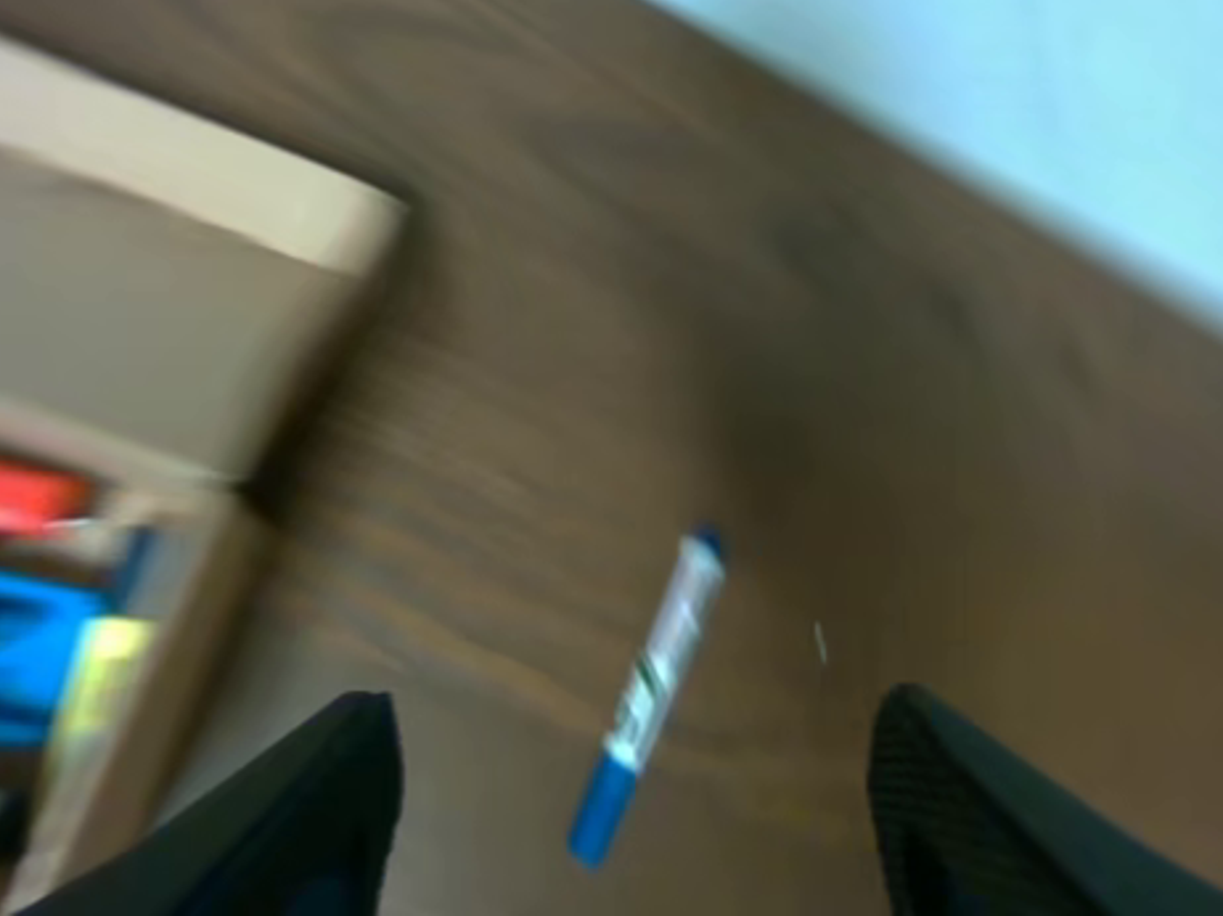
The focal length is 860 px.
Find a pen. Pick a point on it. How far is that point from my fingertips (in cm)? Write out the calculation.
Where the fingertips would meet: pixel (625, 751), depth ≈ 9.5 cm
Pen: pixel (649, 684), depth ≈ 36.3 cm
Ahead = object depth - fingertip depth = 36.3 - 9.5 = 26.8 cm
Right of the fingertips ≈ 1.0 cm
Down from the fingertips ≈ 7.0 cm
Distance = √(ahead² + right² + down²) = √(26.8² + 1.0² + 7.0²) = 27.7 cm
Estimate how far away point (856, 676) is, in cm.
38.8
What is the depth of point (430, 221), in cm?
38.2
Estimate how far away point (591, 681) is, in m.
0.357
